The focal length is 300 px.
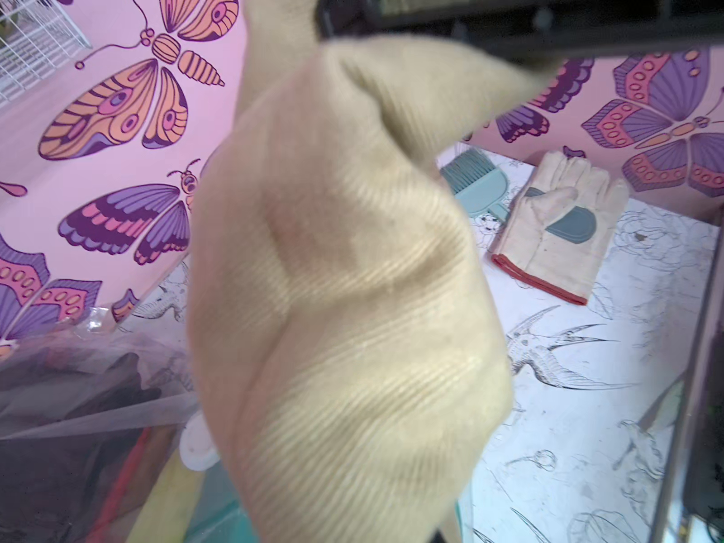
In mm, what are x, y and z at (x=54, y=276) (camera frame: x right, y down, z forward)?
(-437, 7, 441)

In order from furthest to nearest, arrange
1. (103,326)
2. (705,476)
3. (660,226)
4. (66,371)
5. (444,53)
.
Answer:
(103,326) > (660,226) > (66,371) > (705,476) > (444,53)

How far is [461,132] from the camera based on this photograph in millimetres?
66

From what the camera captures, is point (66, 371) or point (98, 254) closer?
point (66, 371)

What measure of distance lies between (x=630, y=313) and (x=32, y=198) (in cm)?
77.8

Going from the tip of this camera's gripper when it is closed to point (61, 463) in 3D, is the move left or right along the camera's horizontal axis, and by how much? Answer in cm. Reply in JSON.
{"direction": "left", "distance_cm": 30.5}

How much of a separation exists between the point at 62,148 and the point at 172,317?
0.836ft

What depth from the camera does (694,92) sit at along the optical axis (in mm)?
367

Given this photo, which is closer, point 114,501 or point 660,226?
point 114,501

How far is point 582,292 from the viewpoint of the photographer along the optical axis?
40.2cm

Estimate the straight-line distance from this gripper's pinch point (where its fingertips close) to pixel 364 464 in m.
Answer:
0.041

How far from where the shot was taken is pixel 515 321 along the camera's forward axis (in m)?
0.409

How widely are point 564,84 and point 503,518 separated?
0.535m

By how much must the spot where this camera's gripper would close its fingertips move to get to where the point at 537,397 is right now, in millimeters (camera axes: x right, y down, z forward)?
(210, 93, 269)

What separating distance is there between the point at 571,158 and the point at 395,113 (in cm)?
58.5

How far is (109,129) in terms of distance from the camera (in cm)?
42.2

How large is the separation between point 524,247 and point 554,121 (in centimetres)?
21.2

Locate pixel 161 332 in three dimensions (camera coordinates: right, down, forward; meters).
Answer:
(-0.319, 0.090, 0.494)

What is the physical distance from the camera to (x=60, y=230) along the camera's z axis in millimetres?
426

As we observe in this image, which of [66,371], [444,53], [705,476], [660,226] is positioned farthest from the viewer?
[660,226]

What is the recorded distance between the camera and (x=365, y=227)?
0.060 m

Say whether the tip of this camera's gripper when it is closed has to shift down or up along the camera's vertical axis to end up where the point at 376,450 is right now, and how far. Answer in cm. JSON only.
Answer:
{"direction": "up", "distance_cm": 1.7}

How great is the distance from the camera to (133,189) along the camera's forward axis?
0.476 m

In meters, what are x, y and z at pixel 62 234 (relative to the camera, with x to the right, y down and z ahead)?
(-0.416, -0.048, 0.430)

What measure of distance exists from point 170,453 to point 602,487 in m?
0.462

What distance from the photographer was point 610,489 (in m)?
0.316

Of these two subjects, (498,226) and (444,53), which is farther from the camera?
(498,226)
